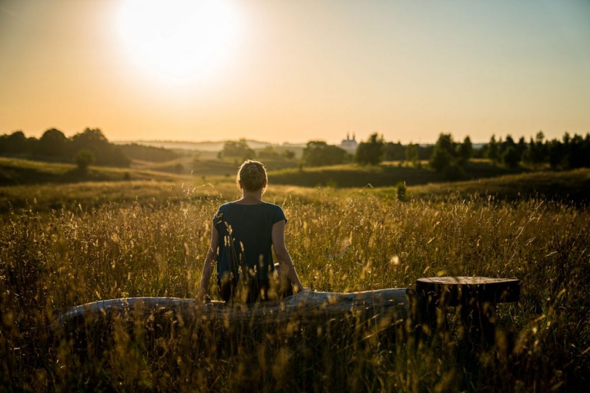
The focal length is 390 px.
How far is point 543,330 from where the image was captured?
3594 millimetres

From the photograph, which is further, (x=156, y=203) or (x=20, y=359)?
(x=156, y=203)

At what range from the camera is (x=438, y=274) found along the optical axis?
5.11 metres

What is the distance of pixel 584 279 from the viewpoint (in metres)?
5.08

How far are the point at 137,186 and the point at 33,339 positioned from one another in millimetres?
30670

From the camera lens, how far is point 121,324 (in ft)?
10.7

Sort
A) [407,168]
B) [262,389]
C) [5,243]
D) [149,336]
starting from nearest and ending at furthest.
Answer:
[262,389] → [149,336] → [5,243] → [407,168]

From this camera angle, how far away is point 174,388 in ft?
9.34

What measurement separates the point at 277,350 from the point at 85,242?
3.10 m

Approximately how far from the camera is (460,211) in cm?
590

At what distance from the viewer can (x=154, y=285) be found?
4.76 m

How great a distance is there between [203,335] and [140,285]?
1632 mm

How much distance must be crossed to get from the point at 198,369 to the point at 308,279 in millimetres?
2152

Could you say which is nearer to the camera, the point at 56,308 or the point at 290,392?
the point at 290,392

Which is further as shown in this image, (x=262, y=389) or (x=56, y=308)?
(x=56, y=308)

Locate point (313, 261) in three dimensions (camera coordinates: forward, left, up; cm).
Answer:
(536, -25, -89)

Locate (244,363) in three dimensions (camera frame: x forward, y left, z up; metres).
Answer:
(3.04, 0.40, -1.30)

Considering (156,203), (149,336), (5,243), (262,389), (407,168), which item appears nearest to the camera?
(262,389)

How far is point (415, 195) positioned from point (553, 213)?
57.1 feet

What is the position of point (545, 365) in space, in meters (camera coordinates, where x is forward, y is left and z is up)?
(2.70, -1.73, -1.17)

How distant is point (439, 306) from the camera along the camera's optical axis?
3.56m

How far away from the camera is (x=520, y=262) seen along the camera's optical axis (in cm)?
553

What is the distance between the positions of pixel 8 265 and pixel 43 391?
8.68ft
